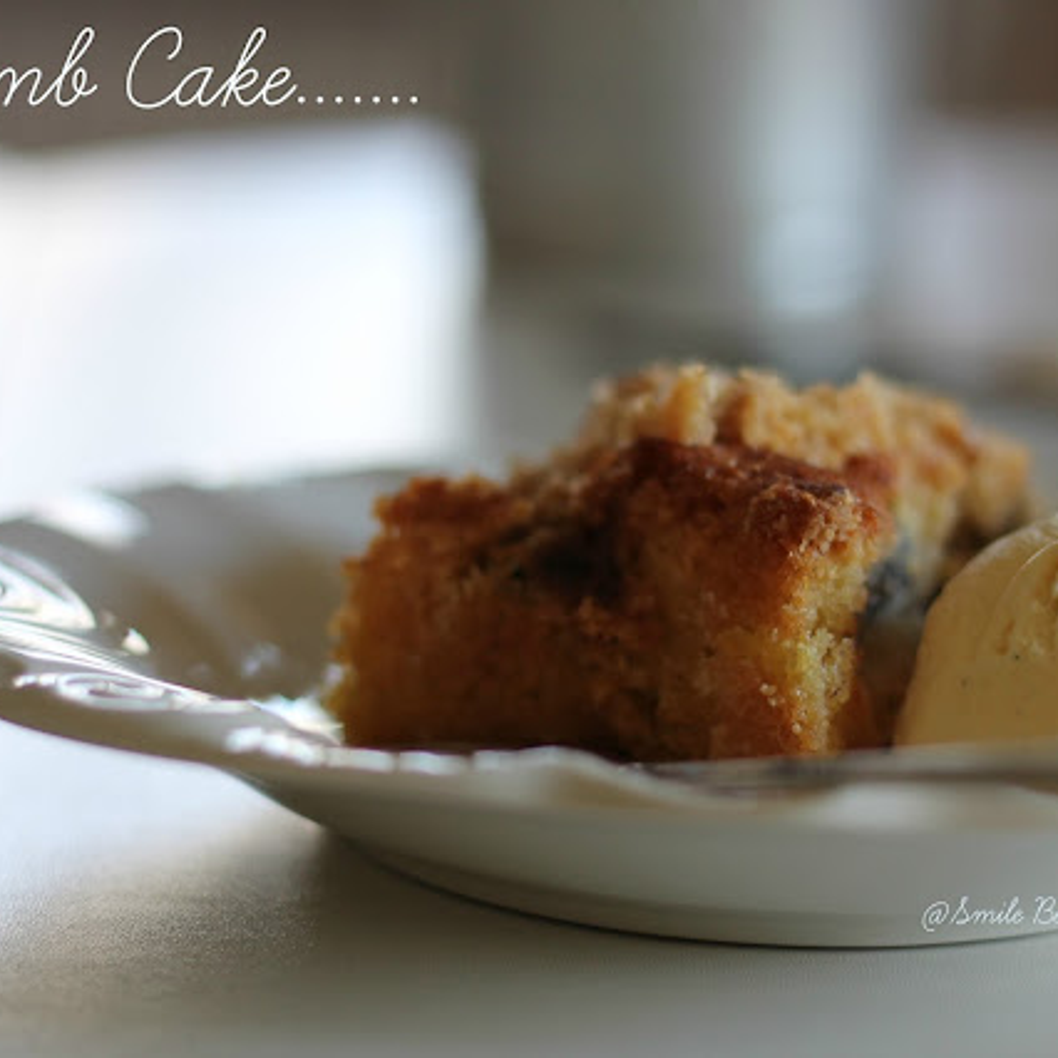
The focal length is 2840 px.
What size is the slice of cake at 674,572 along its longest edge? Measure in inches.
3.7 inches.
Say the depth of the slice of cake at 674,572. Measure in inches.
14.4 inches.
